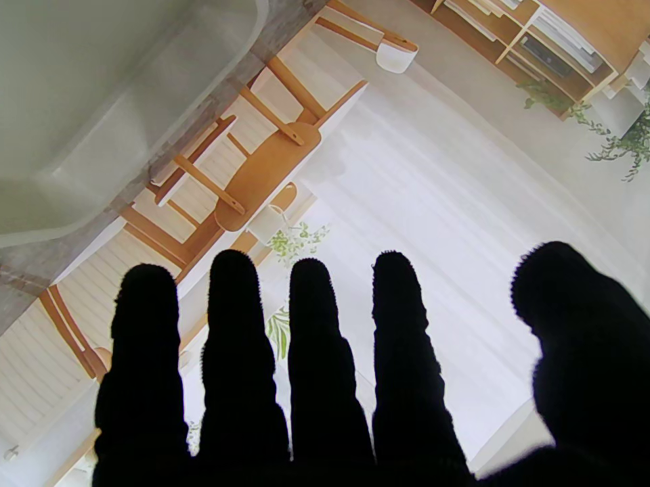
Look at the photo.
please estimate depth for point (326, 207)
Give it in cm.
47.5 centimeters or so.
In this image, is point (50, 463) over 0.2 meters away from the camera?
yes
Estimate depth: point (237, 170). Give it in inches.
Looks like 19.4 inches.
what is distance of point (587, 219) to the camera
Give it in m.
Around 0.455 meters.
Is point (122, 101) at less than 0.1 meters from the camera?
no
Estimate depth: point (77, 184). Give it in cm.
28.3 centimeters from the camera.
